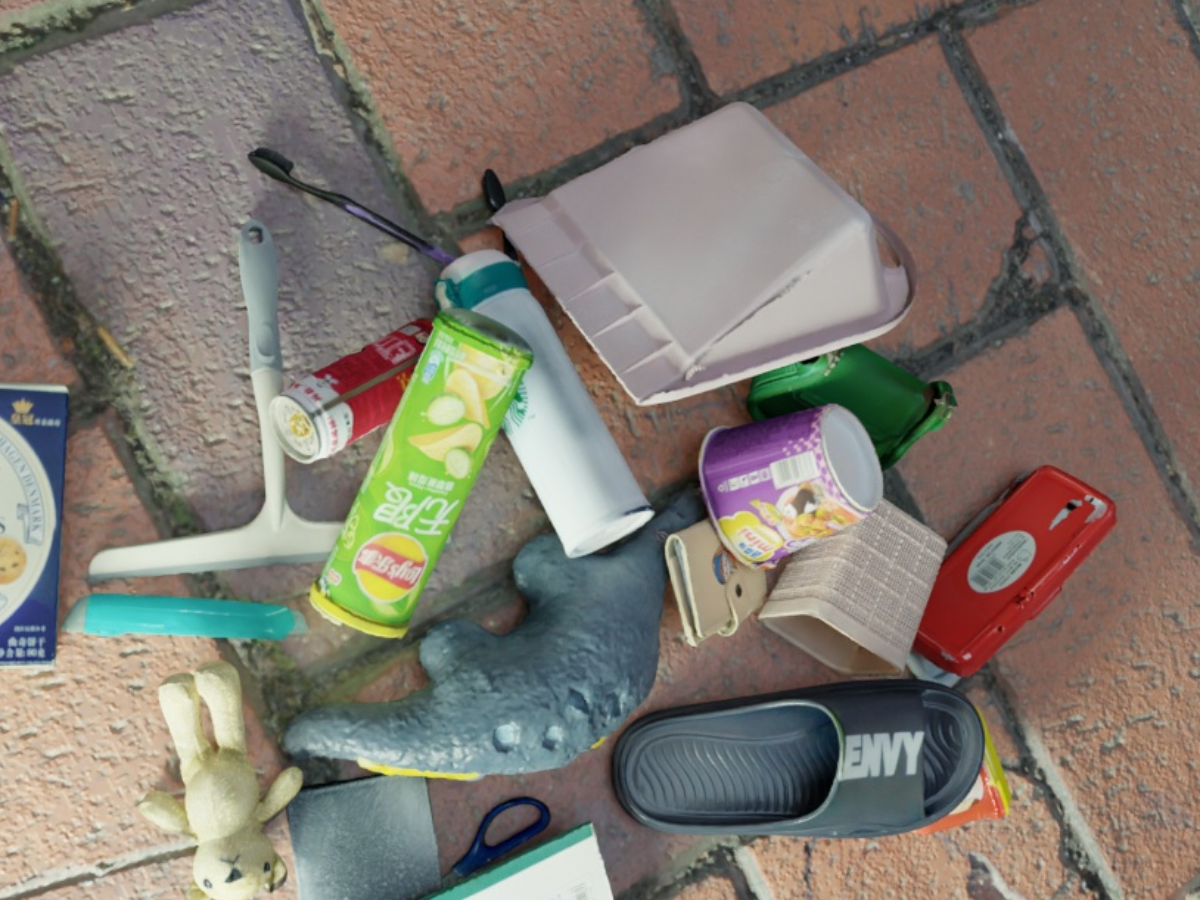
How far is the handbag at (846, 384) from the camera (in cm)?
101.8
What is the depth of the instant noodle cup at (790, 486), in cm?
98.3
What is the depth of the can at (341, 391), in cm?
92.1
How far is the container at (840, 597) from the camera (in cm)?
101.5
